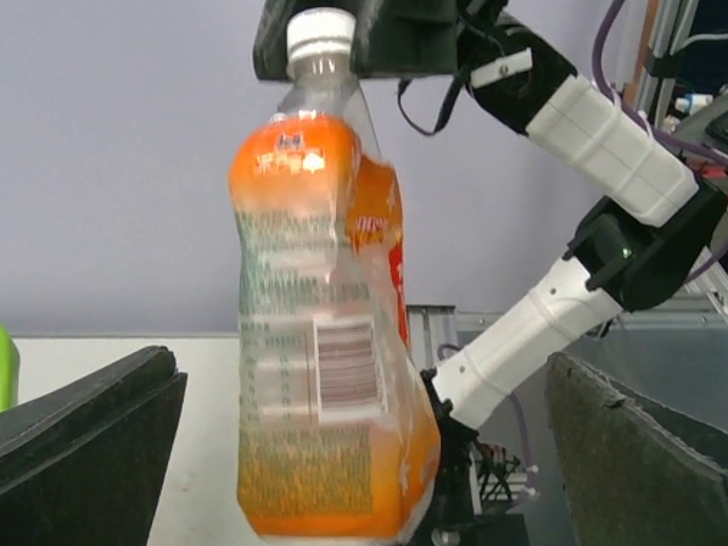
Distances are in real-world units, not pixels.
The Euclidean distance from the point at (272, 505) to the point at (144, 229) measures 0.759 m.
The camera sees the point at (272, 505) at a depth of 0.194 m.
Between the point at (394, 56) and the point at (76, 96), the greater distance from the camera belongs to the point at (76, 96).
Measured from the camera, the point at (144, 229) is 0.887 m away.
The point at (702, 517) has a depth from the camera of 0.073 m.
Of the point at (651, 233) and the point at (221, 260), the camera is closer to the point at (651, 233).
The vector from the point at (221, 260) to the point at (651, 233) has a length of 0.607 m.
